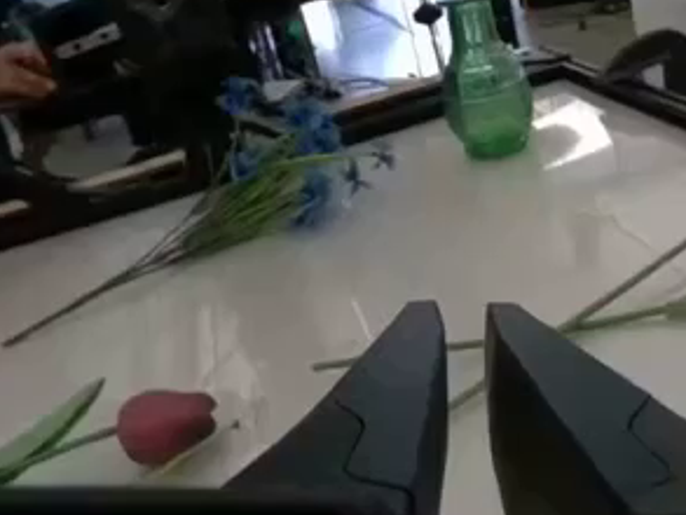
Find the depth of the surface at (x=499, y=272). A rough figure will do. 456 mm
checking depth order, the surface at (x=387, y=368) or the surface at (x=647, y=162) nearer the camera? the surface at (x=387, y=368)
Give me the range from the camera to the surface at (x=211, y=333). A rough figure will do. 484 mm
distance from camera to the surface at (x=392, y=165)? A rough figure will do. 667 mm
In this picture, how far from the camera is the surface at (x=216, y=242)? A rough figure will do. 614 mm
